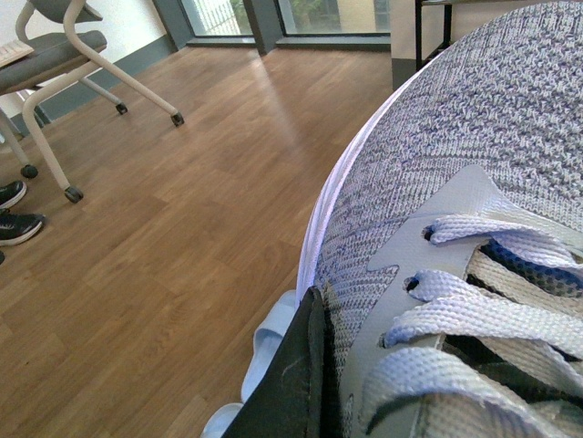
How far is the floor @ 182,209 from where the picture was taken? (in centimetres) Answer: 113.1 cm
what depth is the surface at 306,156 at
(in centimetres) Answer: 118.3 cm
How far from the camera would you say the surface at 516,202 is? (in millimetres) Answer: 89 mm
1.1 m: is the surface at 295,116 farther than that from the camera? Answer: yep
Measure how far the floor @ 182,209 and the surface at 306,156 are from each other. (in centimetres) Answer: 42.8 cm
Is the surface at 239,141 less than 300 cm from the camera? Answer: yep
